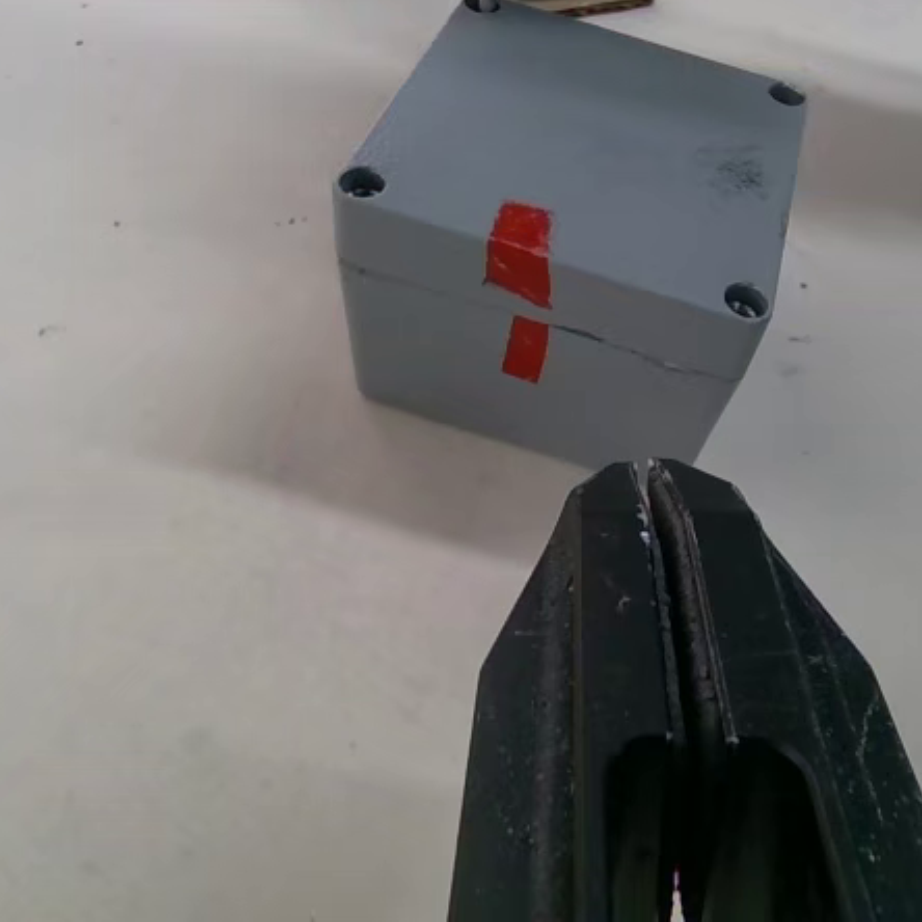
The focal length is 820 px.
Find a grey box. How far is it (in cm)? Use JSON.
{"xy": [655, 154], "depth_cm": 14.8}
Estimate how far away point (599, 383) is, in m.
0.15
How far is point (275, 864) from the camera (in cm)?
12.9
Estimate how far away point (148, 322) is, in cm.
18.0
